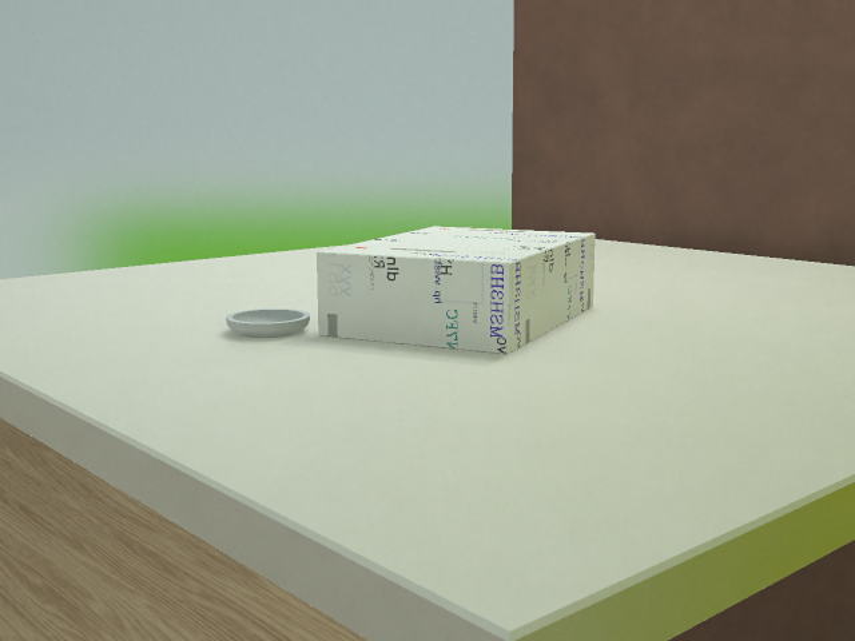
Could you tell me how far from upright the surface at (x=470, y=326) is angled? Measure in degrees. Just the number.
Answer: 0
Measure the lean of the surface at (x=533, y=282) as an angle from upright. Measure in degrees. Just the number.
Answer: 0
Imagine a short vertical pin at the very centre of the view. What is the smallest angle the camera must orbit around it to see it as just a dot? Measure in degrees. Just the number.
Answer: 79
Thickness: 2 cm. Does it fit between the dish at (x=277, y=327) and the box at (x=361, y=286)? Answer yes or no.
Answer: no
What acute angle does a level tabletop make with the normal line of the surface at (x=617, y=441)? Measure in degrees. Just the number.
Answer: 90
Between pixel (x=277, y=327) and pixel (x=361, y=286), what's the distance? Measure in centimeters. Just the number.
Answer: 6
